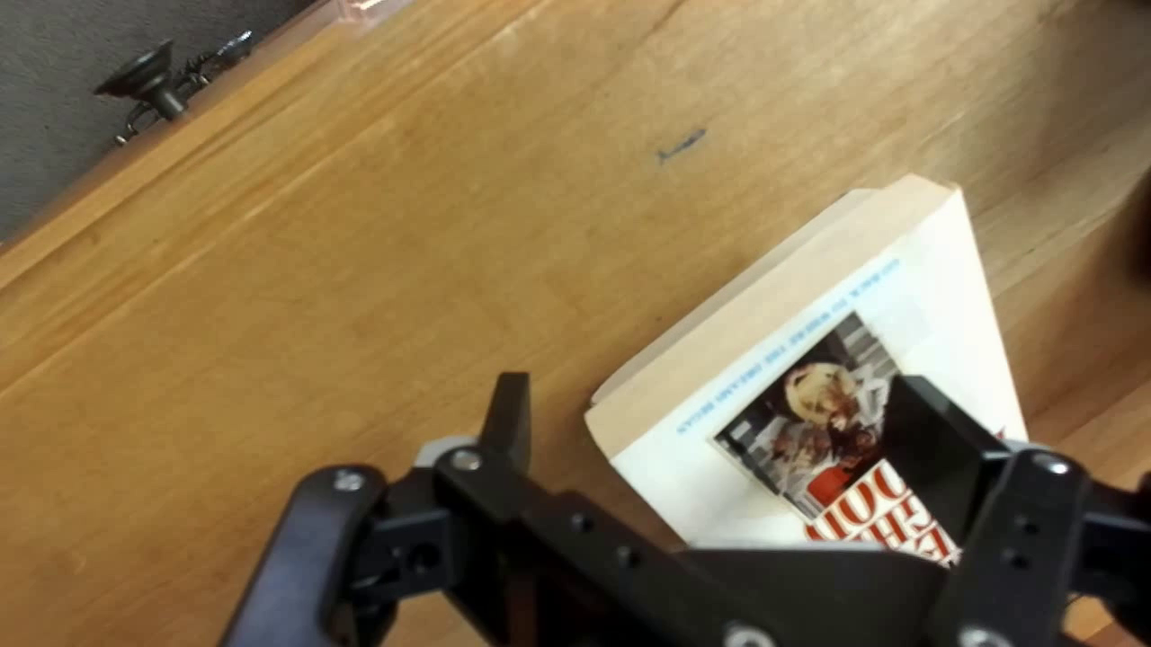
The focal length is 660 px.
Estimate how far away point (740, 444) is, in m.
0.175
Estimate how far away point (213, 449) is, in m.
0.176
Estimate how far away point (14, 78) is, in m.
0.720
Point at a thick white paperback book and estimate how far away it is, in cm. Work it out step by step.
Position in the image: (669, 480)
Opposite edges: (686, 541), (991, 302)
Size in the image = √((991 - 686)² + (541 - 302)²) = 387 px
Physical size ≈ 10.3 cm
Depth = focal length · physical size / size in the image = 660 · 10.3 / 387 = 17.6 cm
